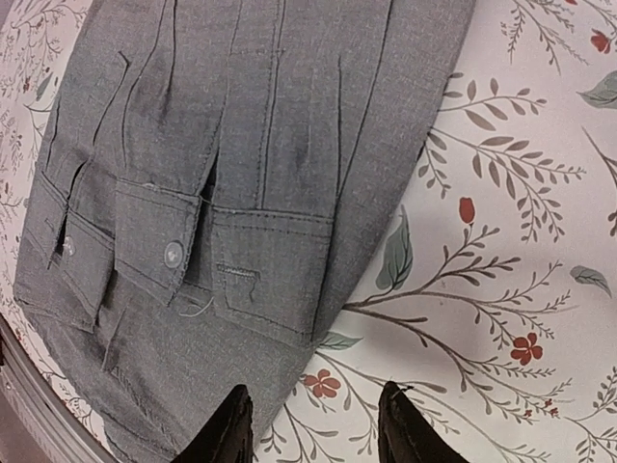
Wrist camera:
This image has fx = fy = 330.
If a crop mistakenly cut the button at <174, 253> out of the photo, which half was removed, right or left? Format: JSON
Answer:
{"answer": "left"}
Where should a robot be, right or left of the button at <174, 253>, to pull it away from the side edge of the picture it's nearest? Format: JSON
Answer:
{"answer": "right"}
